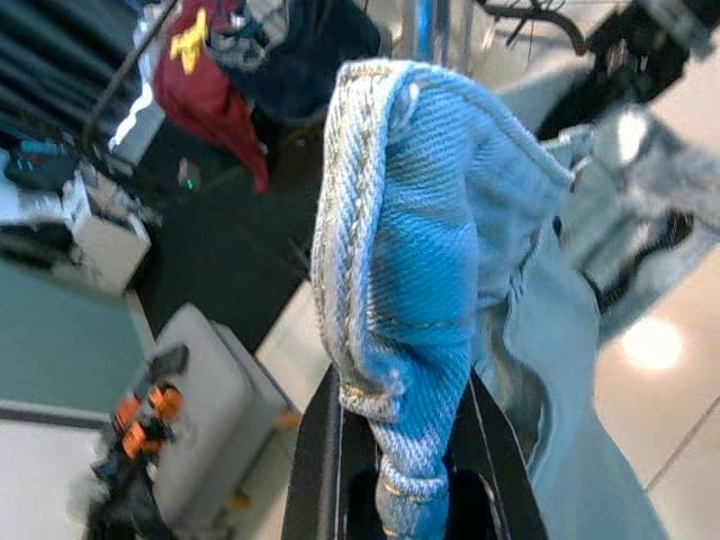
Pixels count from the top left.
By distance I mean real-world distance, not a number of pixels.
Find the distance between the spot at column 268, row 35 and the spot at column 350, row 434. Reply in plain English. -> It comes to 106.8 centimetres.
Depth reading at the spot at column 351, row 261? Reply in plain English. -> I'd say 6.1 centimetres.
If I drew a straight line from the spot at column 449, row 422 to the spot at column 368, row 384, how long would it be? Reply in plain English. -> Looks like 1.3 centimetres.
Looking at this photo, what's the depth of the spot at column 368, row 384? Reply in plain English. -> Somewhere near 6.4 centimetres.
Based on this photo, what's the distance between the spot at column 516, row 162 and the spot at column 519, row 280? Reply in plain English. -> Best guess: 4.8 centimetres.
Need depth of the spot at column 519, row 280 from the camera. Reply in plain English. -> 12.0 centimetres.
